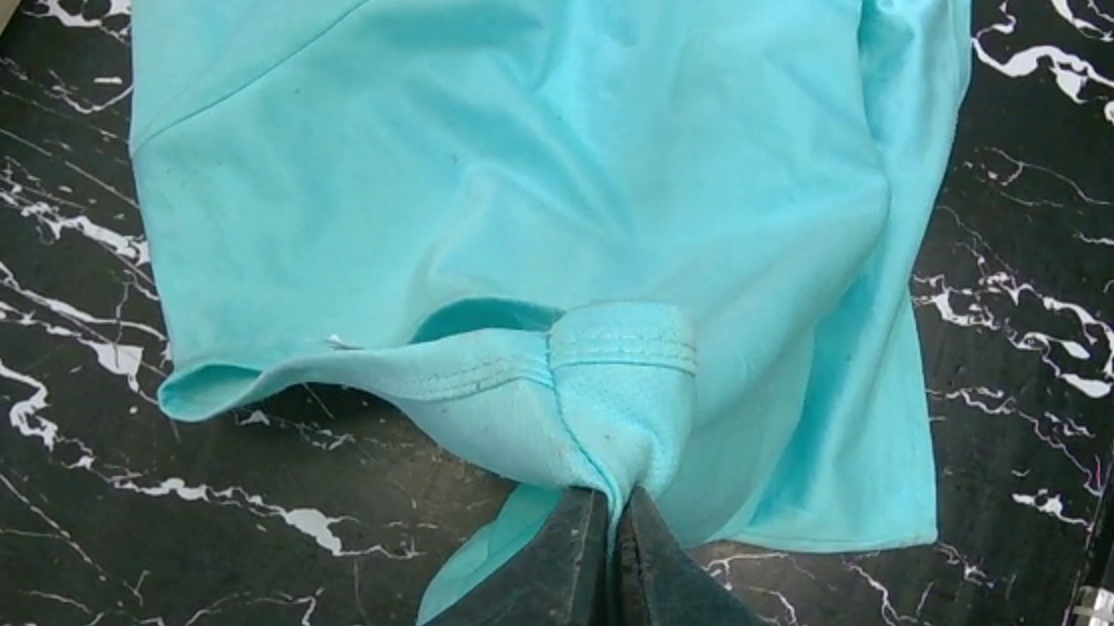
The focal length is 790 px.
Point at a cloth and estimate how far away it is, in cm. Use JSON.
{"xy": [597, 159], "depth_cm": 35.6}
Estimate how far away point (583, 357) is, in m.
0.15
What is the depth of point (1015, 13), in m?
0.40
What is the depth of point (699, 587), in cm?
9.4
